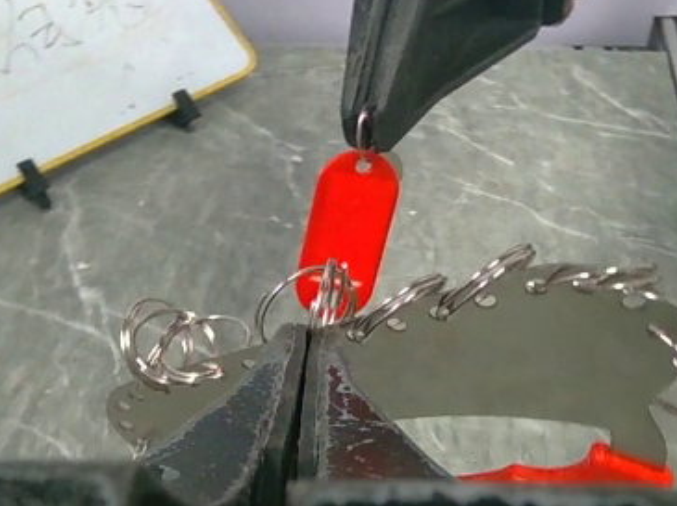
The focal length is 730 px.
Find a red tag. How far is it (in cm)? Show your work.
Pixel: (351, 210)
Edges: (311, 215), (388, 235)
Size in pixels = √((388 − 311)² + (235 − 215)²) = 80 px
Real size ≈ 2.1 cm
Distance from the camera = focal length × real size / size in pixels = 730 × 2.1 / 80 = 19.2 cm
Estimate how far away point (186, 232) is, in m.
0.560
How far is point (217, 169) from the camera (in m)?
0.617
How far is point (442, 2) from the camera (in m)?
0.188
